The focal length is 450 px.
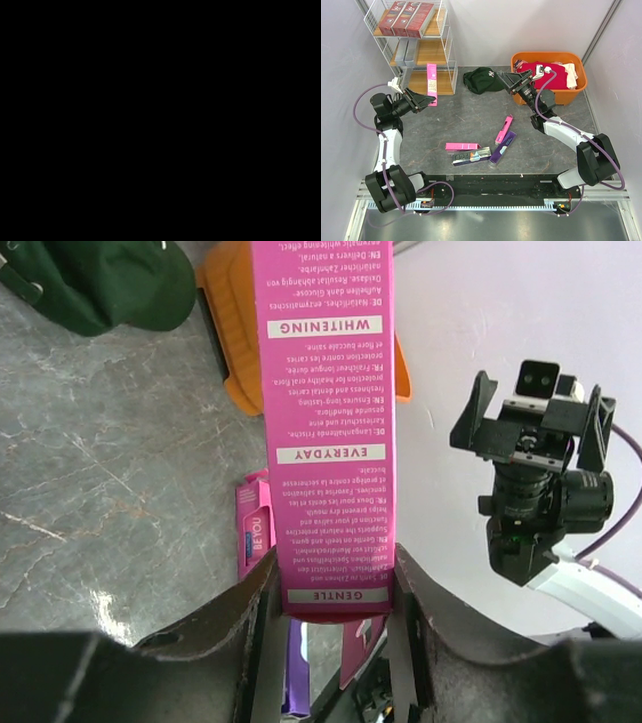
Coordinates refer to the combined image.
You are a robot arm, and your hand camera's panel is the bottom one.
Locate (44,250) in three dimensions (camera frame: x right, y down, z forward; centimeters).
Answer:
(-21.6, -18.1, 36.2)

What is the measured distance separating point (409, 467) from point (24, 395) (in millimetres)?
754

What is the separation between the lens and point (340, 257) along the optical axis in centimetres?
10.3

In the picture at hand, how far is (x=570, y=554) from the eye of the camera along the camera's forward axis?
52.7cm

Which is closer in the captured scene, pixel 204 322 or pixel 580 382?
pixel 204 322

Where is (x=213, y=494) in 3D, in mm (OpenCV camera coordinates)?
(-125, 14, 526)

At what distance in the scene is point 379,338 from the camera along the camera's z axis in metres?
0.106

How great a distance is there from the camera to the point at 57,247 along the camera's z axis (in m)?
0.377

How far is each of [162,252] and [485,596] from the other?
2.860 ft

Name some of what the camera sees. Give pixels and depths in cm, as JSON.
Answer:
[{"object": "hot pink toothpaste box", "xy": [328, 388], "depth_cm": 10.9}]

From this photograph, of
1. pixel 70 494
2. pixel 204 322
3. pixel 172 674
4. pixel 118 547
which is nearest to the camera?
pixel 172 674

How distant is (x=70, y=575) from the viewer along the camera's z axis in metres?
0.353

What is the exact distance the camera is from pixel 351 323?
105 millimetres

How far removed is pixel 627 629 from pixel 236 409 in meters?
0.579

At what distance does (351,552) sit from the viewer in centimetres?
11.7

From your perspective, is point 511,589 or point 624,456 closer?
point 624,456

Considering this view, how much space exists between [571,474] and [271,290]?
46.1 cm

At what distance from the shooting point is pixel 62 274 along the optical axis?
38.2 cm
